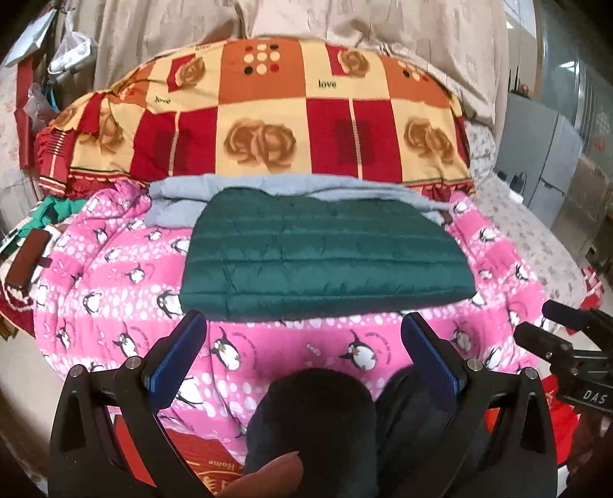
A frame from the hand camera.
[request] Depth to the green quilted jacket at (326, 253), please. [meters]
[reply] 0.303 metres
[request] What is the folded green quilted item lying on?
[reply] It is lying on the pink blanket with penguins.
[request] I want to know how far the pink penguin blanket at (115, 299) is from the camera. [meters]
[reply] 0.309 metres
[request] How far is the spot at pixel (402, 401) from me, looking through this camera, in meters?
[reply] 0.249 metres
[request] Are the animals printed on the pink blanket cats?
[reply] No, the animals printed on the pink blanket are penguins.
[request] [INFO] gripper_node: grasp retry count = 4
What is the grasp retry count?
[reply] 4 retries
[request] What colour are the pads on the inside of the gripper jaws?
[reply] Blue
